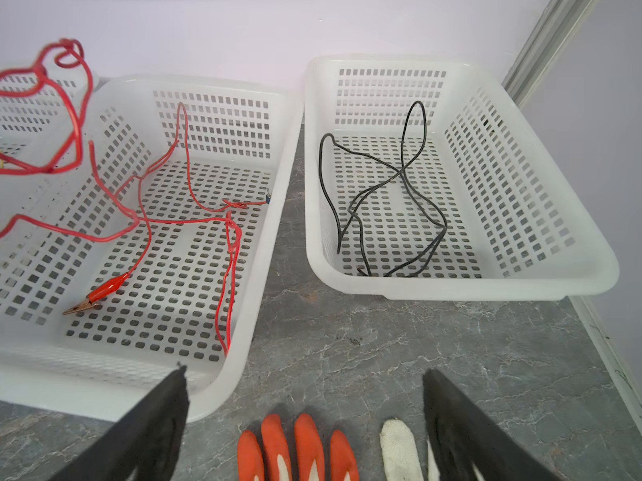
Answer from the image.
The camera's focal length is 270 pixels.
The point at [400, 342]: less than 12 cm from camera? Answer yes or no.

no

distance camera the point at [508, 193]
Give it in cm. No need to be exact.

The camera is separated from the point at [508, 193] by 34 cm.

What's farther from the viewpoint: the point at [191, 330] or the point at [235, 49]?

Seen from the camera, of the point at [191, 330] and the point at [235, 49] the further one is the point at [235, 49].

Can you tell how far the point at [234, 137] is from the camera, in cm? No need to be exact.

From the lens, the point at [234, 137] is about 38 cm away.

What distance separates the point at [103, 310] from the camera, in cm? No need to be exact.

The camera sees the point at [103, 310] at a depth of 28 cm.

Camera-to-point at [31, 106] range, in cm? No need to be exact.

The point at [31, 106] is at a depth of 37 cm.

